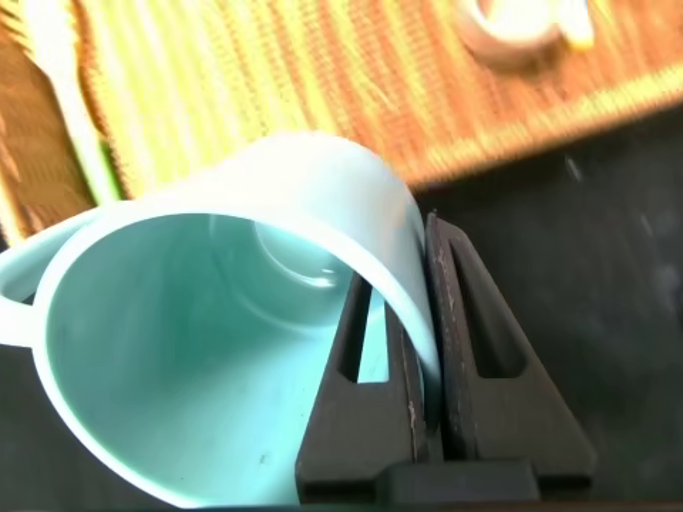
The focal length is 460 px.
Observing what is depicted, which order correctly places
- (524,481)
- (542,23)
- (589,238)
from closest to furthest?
(524,481)
(542,23)
(589,238)

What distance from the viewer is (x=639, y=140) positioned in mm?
264

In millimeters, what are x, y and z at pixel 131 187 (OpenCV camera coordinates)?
(-130, -43, 294)

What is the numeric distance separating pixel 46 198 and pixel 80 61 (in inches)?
3.55

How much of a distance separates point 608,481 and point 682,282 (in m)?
0.134

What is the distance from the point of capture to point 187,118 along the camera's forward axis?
0.287 metres

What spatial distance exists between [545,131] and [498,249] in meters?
0.088

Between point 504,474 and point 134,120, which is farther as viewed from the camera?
point 134,120

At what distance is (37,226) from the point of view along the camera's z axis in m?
0.248

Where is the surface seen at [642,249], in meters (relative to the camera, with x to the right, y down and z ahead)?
(0.185, -0.004, 0.268)

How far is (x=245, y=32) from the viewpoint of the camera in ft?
0.915

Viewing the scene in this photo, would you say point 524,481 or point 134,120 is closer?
point 524,481

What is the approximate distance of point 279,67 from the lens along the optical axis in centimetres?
27.8

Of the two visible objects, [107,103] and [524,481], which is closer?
[524,481]

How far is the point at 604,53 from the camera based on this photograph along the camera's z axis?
25.5cm

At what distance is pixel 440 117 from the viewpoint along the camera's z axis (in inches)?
10.64

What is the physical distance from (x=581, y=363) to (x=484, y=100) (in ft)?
0.567

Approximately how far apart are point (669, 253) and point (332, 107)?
22.5 centimetres

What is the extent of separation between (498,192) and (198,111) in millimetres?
190

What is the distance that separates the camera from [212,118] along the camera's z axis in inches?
11.24

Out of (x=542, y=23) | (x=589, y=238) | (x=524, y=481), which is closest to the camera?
(x=524, y=481)

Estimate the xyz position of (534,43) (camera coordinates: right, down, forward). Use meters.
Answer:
(0.103, -0.113, 0.236)

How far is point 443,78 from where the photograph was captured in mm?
268
